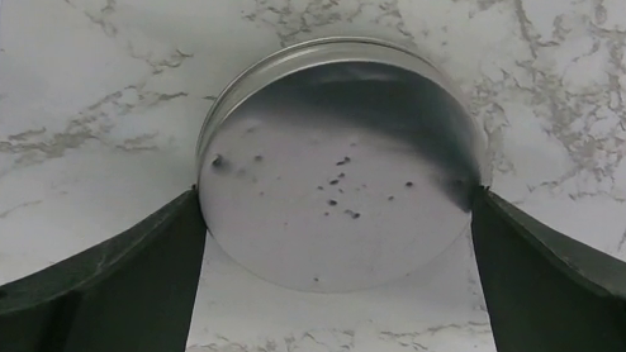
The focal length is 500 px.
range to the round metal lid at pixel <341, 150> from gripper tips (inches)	0.9
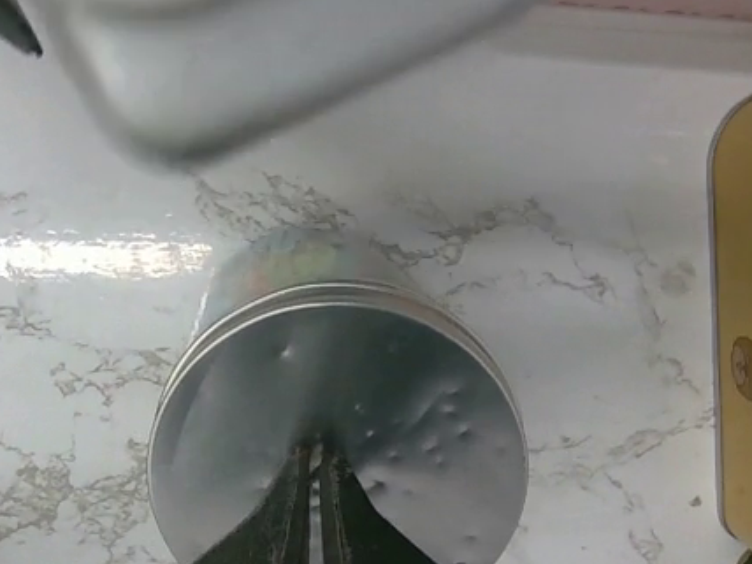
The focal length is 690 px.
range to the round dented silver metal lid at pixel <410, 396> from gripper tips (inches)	1.1
